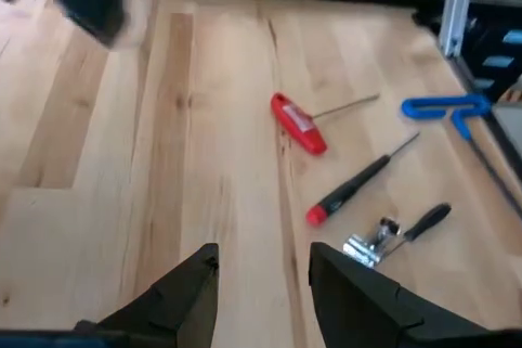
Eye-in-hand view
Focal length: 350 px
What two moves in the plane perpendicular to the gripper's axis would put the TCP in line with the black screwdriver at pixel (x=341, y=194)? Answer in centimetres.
right by 7.4 and down by 4.0

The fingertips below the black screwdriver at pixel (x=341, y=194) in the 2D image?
yes

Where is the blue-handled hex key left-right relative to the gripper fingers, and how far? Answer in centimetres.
right by 18.9

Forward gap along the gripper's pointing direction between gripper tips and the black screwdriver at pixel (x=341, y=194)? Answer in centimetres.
17.3

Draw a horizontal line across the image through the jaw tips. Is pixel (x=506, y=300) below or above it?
below

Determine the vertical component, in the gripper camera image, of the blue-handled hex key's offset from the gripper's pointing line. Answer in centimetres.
up by 1.8

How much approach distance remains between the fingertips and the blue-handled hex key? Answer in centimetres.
28.8

